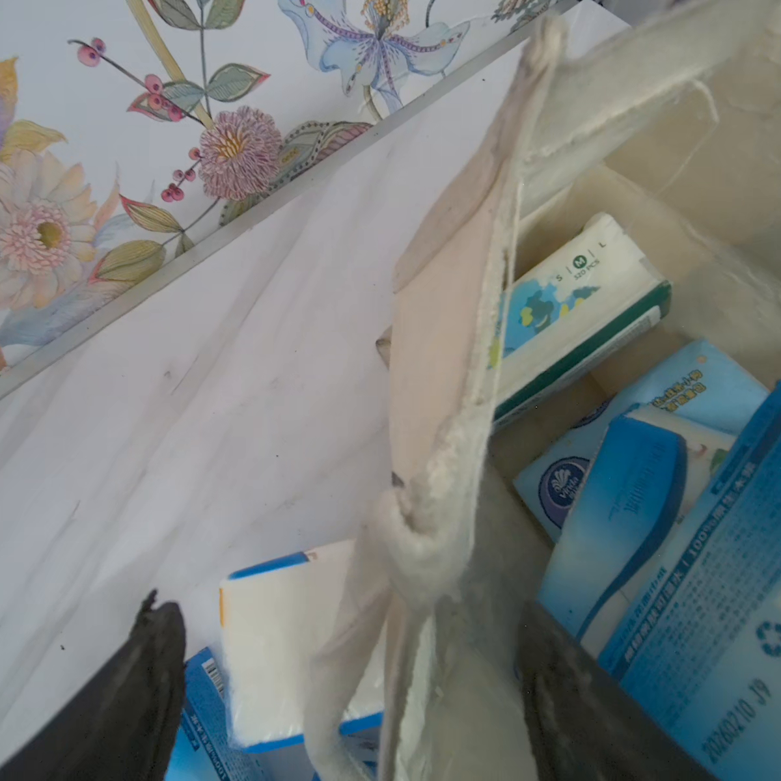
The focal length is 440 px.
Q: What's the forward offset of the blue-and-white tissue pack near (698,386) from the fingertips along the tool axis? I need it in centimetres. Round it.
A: 14
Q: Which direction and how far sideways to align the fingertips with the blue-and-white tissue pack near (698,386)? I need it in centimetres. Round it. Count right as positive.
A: 18
